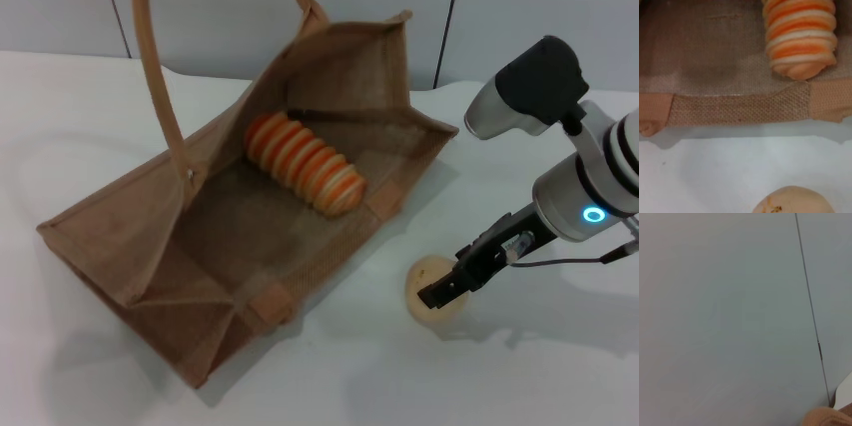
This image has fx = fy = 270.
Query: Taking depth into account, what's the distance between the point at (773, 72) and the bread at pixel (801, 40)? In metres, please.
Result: 0.04
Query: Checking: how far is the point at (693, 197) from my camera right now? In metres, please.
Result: 0.23
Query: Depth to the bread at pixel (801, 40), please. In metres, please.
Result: 0.21
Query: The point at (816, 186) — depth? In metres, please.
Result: 0.22
